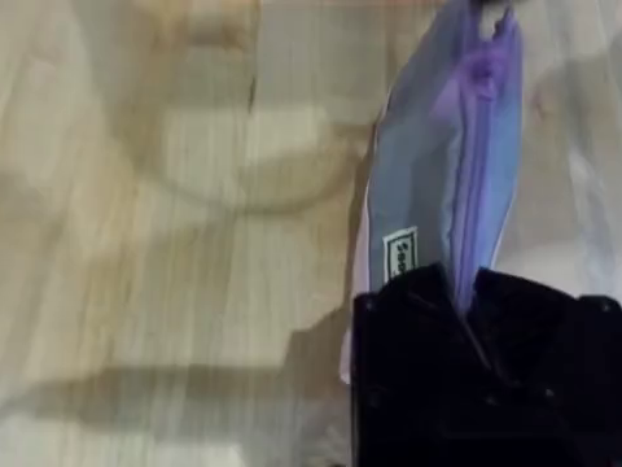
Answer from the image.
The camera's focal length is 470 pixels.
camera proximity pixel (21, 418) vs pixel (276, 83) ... pixel (21, 418)
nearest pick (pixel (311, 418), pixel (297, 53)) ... pixel (311, 418)
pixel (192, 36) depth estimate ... 32 centimeters
